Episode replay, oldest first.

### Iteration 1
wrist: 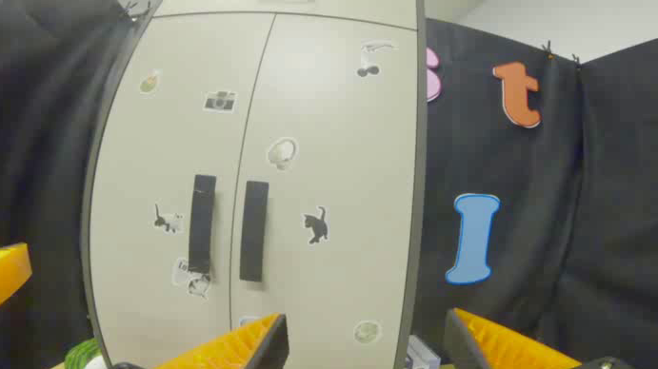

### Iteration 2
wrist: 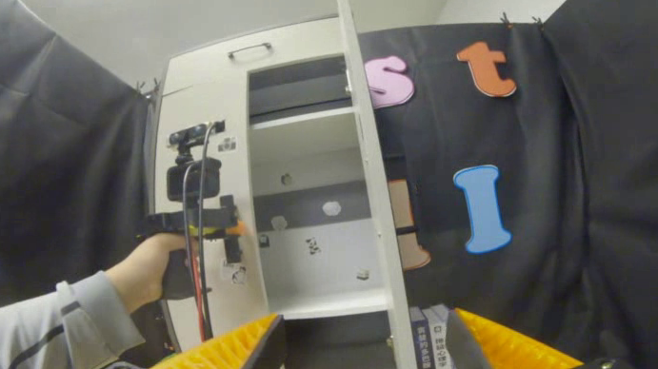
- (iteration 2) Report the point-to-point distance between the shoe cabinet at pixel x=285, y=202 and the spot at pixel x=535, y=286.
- 34.4 inches
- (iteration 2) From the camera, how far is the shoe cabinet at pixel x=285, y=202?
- 35.9 inches
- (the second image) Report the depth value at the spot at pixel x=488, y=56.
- 36.3 inches
